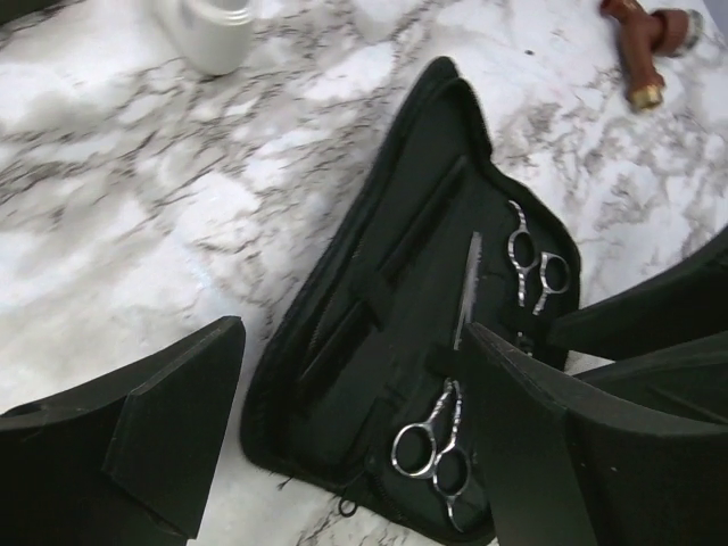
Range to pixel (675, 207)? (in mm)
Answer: About 383 mm.
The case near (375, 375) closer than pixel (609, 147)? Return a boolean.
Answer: True
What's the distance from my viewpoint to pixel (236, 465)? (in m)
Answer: About 0.203 m.
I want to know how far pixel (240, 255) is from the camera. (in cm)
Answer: About 22.1 cm.
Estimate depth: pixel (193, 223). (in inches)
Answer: About 8.4 in.
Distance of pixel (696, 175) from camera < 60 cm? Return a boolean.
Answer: True
